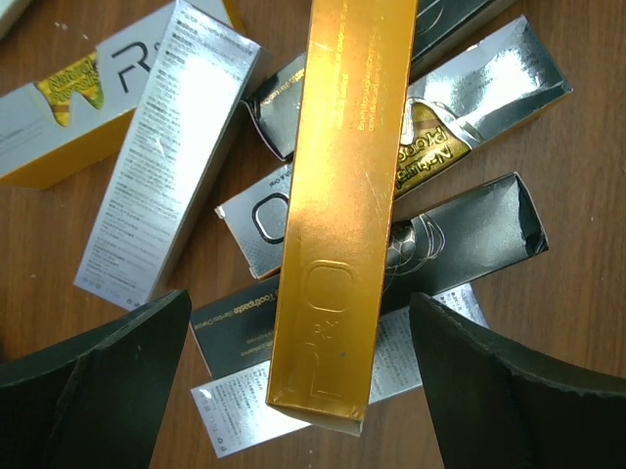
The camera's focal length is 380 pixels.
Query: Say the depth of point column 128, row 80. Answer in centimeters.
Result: 22.4 cm.
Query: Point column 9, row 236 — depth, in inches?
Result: Depth: 11.3 in.
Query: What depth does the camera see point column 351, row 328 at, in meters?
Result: That's 0.143 m.
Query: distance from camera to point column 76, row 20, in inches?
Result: It's 10.8 in away.
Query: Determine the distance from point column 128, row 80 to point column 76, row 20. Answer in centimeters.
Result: It comes to 10.4 cm.
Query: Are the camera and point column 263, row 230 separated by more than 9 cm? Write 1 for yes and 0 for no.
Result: 1
